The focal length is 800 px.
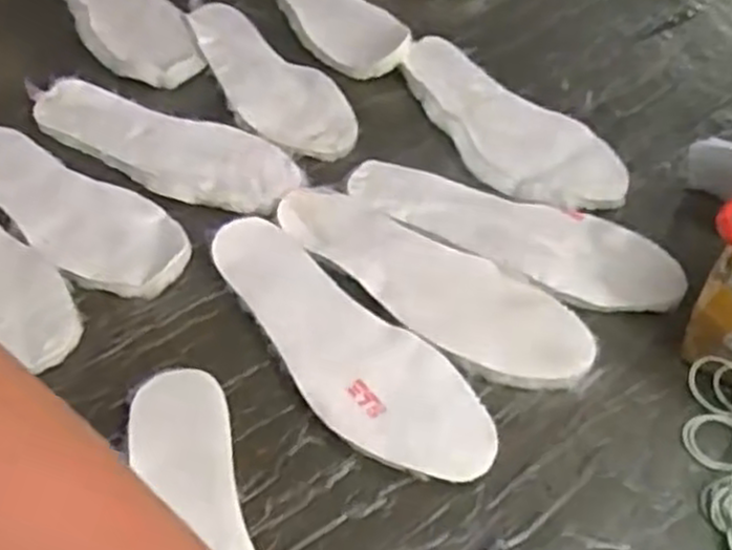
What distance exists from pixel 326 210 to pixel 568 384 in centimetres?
24.2

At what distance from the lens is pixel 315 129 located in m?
0.738

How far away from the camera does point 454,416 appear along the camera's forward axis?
543mm

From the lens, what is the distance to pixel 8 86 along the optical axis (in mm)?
774

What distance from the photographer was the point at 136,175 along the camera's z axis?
0.698m

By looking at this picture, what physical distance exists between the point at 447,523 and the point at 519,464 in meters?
0.066

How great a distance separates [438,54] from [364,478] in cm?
46.9

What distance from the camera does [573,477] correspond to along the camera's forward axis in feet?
1.754

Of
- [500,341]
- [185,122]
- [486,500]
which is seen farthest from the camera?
[185,122]

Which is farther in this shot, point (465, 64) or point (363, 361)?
point (465, 64)

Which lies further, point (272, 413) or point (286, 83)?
point (286, 83)

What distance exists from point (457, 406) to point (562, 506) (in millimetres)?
91

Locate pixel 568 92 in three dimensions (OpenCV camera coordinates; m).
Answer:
(0.198, -0.178, 0.789)

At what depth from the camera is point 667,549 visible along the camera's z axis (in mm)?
498

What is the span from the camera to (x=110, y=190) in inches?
27.04

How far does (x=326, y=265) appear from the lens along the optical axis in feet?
2.075

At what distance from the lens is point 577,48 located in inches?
34.32

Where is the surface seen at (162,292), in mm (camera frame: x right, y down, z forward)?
(-161, 14, 627)

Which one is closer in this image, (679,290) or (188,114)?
(679,290)

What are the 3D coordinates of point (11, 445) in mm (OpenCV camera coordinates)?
(-152, 73, 338)

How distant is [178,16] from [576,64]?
0.425 metres

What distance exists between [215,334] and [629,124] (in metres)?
0.445

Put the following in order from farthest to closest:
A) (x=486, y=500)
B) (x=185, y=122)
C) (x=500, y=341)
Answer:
(x=185, y=122)
(x=500, y=341)
(x=486, y=500)
